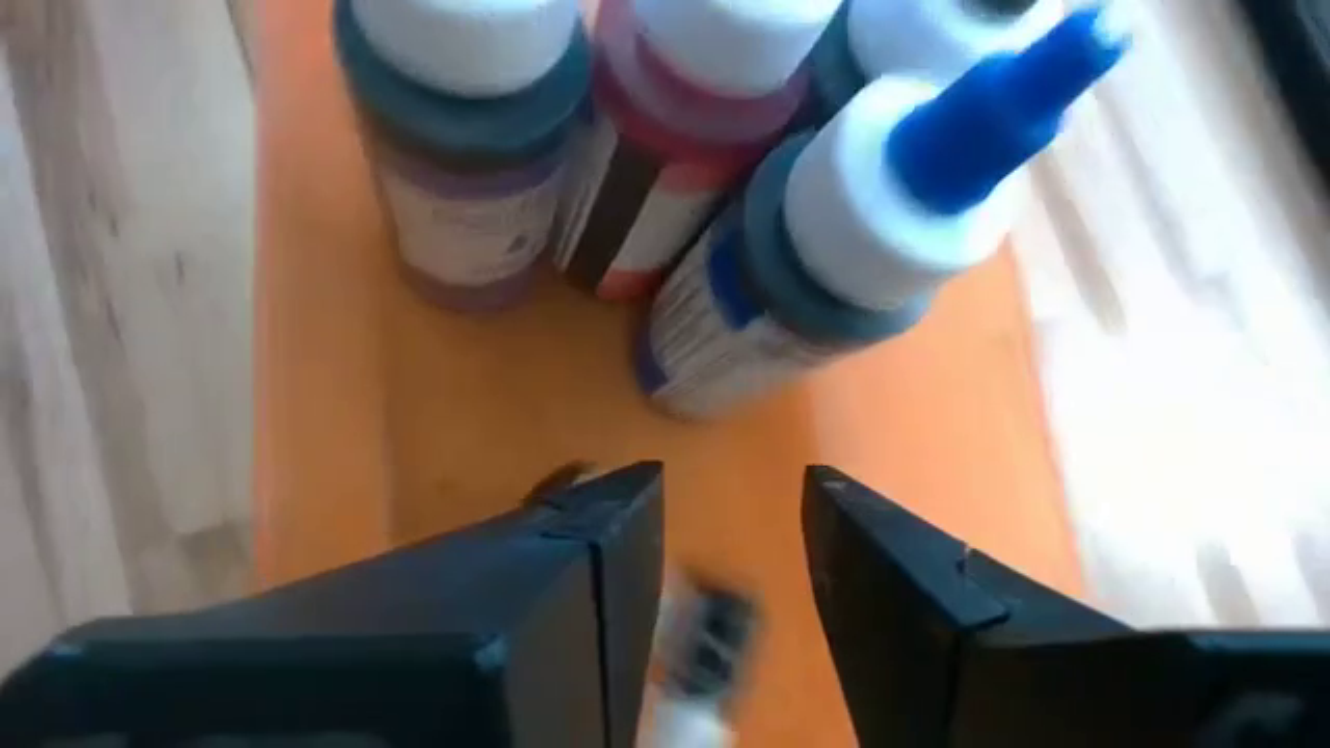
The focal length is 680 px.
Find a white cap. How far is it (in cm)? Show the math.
Location: (472, 48)
Edge pixels: (375, 48), (566, 48)
Apparent span = 566 - 375 = 191 px
Physical span ~ 2.6 cm
Distance from the camera = focal length * physical span / apparent span = 680 * 2.6 / 191 = 9.3 cm
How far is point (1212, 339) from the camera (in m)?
0.23
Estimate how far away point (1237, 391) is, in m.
0.23
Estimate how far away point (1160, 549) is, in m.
0.21
